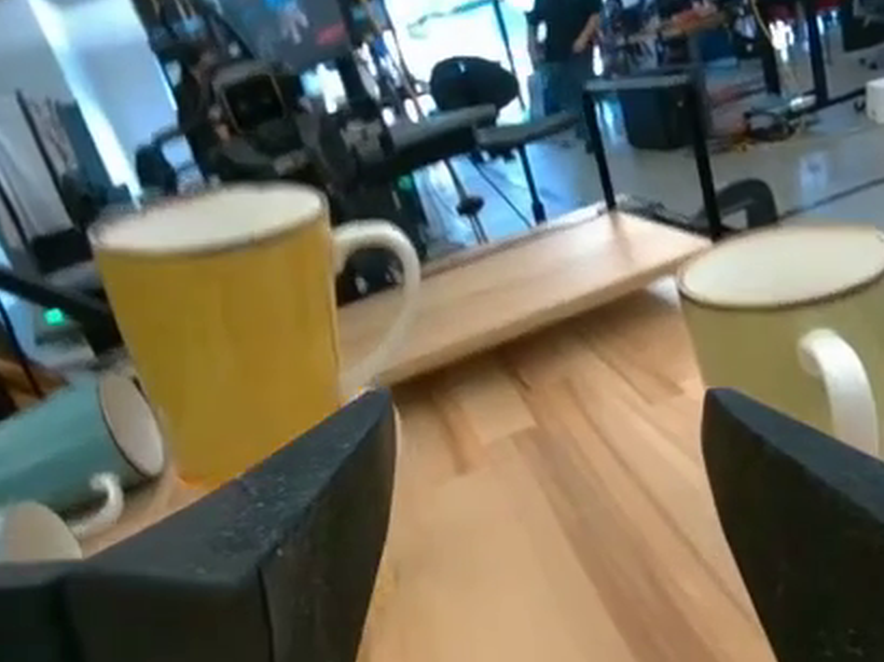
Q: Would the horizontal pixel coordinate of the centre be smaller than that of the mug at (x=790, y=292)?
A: yes
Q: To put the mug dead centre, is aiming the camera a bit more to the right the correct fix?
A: yes
